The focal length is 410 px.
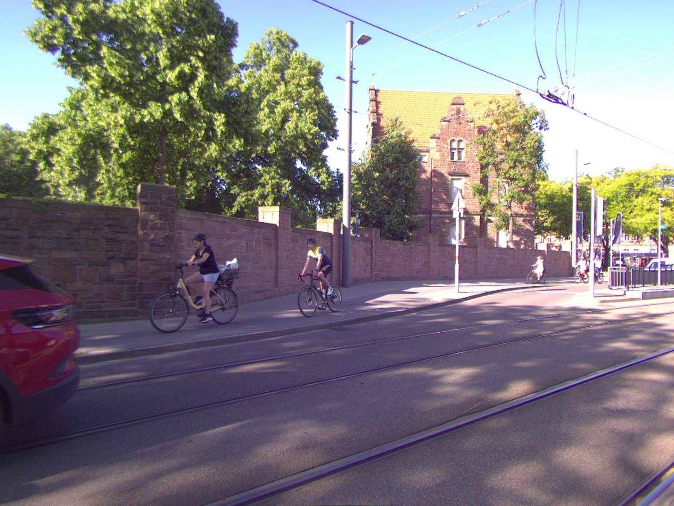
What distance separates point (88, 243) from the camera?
8445mm

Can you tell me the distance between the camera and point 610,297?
15330 millimetres

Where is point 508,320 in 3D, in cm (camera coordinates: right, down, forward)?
(420, 159, 999)

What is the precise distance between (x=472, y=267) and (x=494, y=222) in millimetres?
16215

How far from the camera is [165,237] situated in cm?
913

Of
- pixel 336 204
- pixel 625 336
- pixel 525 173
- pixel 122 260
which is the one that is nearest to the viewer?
pixel 625 336

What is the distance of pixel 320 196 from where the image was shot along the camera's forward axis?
35234 millimetres

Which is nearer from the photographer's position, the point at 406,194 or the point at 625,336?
the point at 625,336

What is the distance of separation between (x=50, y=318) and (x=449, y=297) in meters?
12.8

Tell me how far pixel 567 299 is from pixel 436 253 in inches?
416

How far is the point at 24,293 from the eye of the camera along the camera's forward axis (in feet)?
10.7

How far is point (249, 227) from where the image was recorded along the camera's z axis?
11.8m

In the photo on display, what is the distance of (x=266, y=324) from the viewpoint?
27.0ft

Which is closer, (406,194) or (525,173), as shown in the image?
(406,194)

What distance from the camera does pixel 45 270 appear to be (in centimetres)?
339

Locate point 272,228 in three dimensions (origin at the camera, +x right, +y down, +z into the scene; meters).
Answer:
(-1.98, -0.71, 12.82)

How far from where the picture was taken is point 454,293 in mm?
15412

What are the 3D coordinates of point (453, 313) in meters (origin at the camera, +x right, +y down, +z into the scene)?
(3.08, 1.53, 10.87)

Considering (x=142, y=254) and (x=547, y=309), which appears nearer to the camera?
(x=142, y=254)

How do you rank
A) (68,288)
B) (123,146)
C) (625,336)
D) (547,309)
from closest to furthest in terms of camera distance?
(68,288) < (625,336) < (547,309) < (123,146)

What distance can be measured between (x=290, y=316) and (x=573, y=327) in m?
6.28

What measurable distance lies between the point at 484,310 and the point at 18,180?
72.9m

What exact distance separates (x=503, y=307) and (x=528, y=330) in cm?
380
